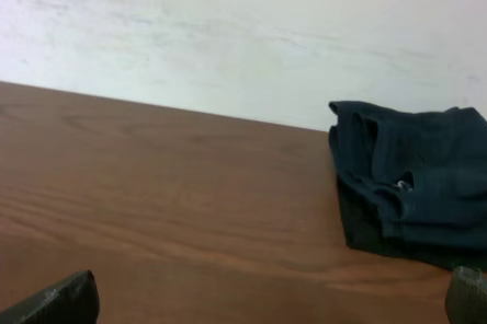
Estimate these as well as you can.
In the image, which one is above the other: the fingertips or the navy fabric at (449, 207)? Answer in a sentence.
In the image, the navy fabric at (449, 207) is above the fingertips.

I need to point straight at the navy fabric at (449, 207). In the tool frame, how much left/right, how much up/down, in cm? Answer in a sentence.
Aligning the claw with the navy fabric at (449, 207) in the gripper frame takes 17.2cm to the right and 10.4cm down.

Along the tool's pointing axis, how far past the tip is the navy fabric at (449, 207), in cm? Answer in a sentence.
Along where the gripper points, the separation between its tips and the navy fabric at (449, 207) is 22.5cm.

